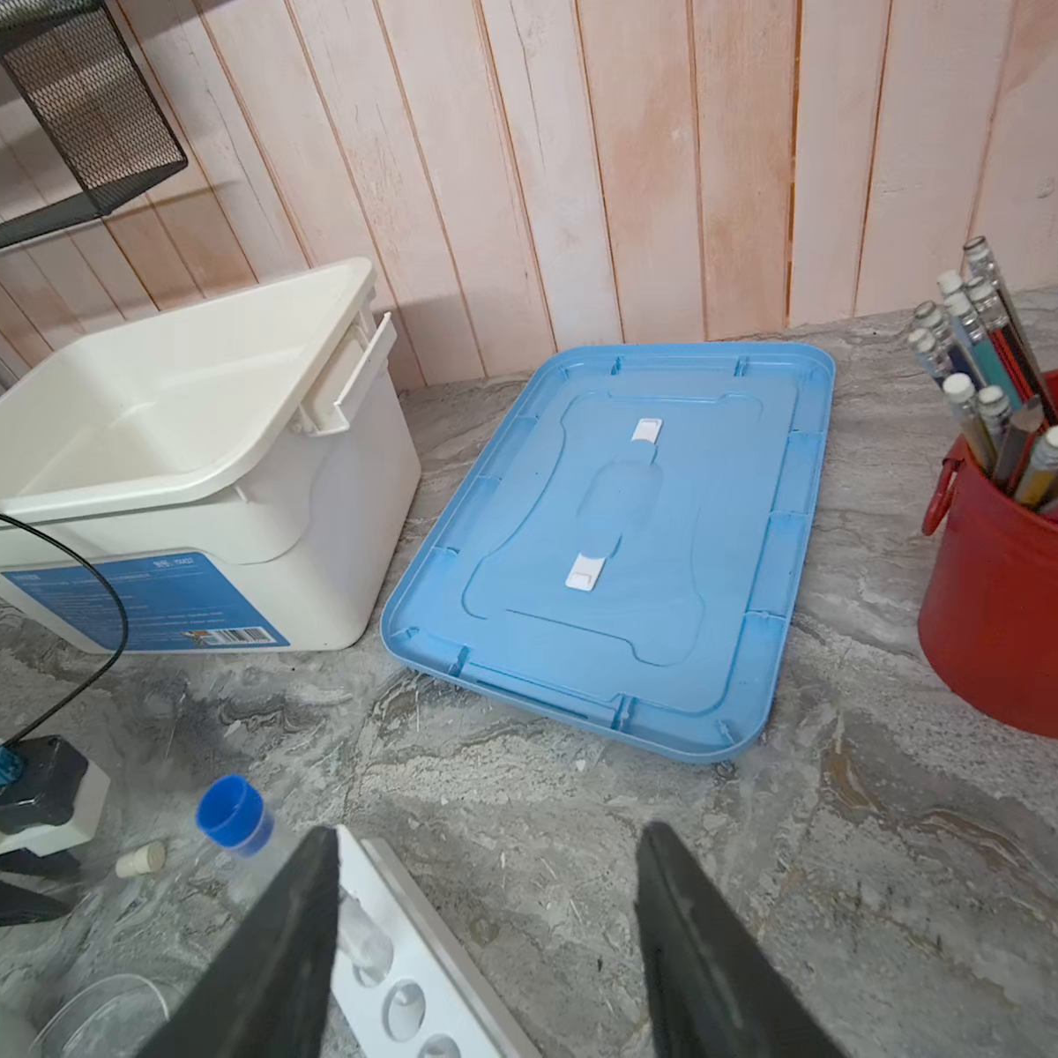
how long is the thing, the blue cap at 236,821
Answer in millimeters. Tell me briefly.
22 mm or so.
From this vantage point, how far off is the blue cap at 236,821, in millimeters? Answer in a sentence.
That's 163 mm.
